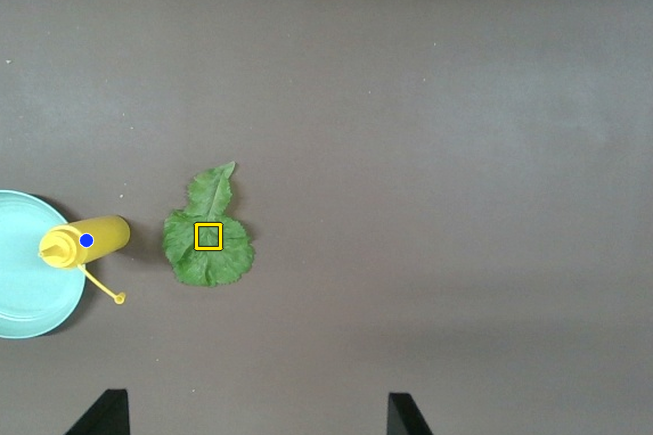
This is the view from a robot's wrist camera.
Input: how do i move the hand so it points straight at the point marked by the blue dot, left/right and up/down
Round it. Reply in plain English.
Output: Needs 20 cm left and 3 cm up to point at the point marked by the blue dot.
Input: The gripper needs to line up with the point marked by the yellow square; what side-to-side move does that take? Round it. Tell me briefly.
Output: 9 cm left, more or less.
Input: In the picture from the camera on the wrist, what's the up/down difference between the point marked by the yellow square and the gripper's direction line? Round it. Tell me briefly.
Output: Looks like 2 cm up.
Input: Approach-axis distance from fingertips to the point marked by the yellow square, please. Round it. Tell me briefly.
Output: About 43 cm.
